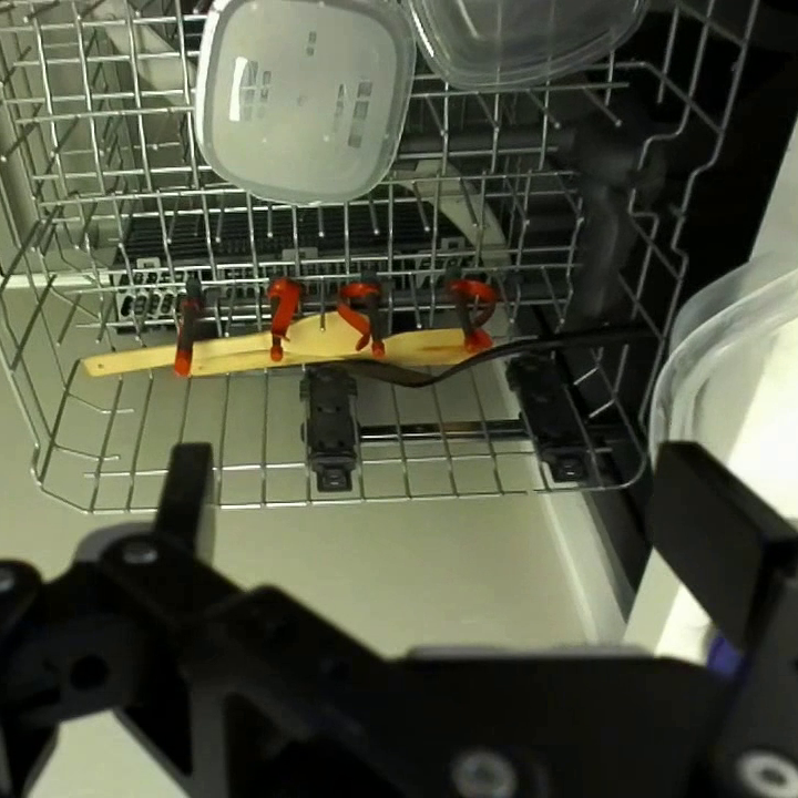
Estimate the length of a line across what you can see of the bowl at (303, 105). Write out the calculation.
Physical size ≈ 15.1 cm
Edge pixels: (195, 102), (408, 102)
Apparent size = 408 − 195 = 213 px
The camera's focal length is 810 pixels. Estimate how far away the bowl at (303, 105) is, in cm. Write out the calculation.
Depth = focal length × physical size / apparent size = 810 × 15.1 / 213 = 57.4 cm
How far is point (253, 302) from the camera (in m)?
0.805
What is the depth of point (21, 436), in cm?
101.1
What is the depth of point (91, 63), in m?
0.683
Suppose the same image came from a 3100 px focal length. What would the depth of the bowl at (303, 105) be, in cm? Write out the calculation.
Depth = focal length × physical size / apparent size = 3100 × 15.1 / 213 = 219.8 cm
